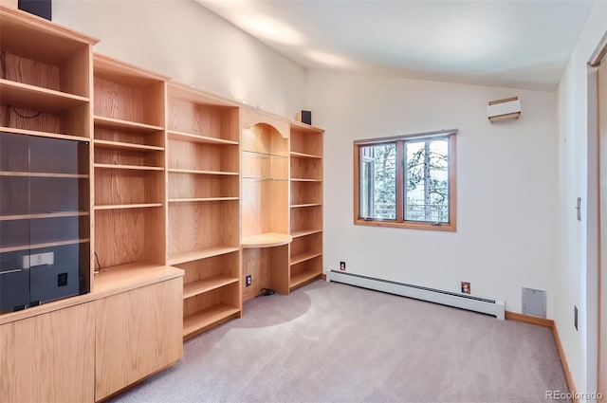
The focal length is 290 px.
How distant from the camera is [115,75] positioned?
2193mm

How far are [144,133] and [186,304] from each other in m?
1.66

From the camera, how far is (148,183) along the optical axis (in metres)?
2.52

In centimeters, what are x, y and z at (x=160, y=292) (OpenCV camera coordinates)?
(-102, 65, 210)

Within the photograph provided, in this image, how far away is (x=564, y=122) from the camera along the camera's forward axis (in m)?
2.37

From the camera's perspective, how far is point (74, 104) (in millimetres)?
1839

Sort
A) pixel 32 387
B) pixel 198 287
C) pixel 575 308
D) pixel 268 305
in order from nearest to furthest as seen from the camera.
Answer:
pixel 32 387, pixel 575 308, pixel 198 287, pixel 268 305

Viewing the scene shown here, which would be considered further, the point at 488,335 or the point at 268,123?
the point at 268,123

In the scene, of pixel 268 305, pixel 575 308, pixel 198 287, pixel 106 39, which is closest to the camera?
pixel 575 308

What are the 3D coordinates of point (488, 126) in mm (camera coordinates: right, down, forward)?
(1993, -805, 3146)

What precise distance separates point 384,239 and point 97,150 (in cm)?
328

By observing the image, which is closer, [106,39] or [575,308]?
[575,308]

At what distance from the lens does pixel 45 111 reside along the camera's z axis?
1.96 metres

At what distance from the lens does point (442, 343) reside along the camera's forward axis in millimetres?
2547

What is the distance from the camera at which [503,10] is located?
1632 millimetres

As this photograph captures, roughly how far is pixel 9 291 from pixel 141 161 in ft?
4.24

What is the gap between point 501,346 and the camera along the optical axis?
249 cm

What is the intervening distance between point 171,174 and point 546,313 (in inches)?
153

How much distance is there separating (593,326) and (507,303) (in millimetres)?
1666

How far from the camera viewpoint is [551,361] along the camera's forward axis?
2258 mm

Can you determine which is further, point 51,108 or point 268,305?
point 268,305

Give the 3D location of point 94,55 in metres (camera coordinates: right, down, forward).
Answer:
(-1.36, -0.95, 1.91)

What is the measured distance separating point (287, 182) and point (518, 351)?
281cm
